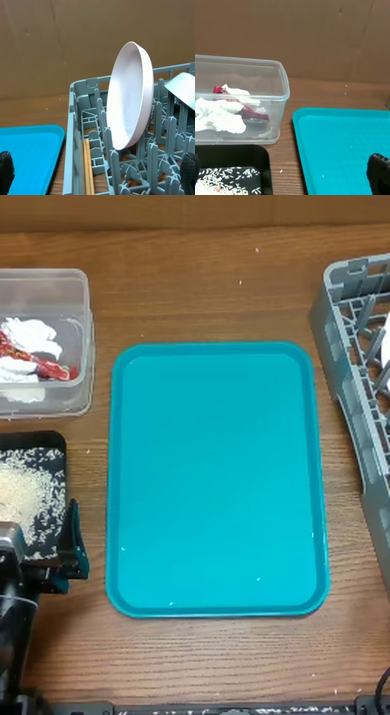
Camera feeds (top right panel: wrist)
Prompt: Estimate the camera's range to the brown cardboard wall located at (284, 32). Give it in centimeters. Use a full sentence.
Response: The brown cardboard wall located at (284, 32) lies at roughly 55 centimeters from the camera.

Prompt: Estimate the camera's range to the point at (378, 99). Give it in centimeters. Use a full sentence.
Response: The point at (378, 99) lies at roughly 56 centimeters from the camera.

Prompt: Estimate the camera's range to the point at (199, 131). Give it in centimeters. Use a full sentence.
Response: The point at (199, 131) lies at roughly 30 centimeters from the camera.

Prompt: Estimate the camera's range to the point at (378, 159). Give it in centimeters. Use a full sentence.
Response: The point at (378, 159) lies at roughly 9 centimeters from the camera.

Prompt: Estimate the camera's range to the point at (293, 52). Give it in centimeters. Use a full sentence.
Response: The point at (293, 52) lies at roughly 58 centimeters from the camera.

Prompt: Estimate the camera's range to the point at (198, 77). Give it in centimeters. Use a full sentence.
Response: The point at (198, 77) lies at roughly 41 centimeters from the camera.

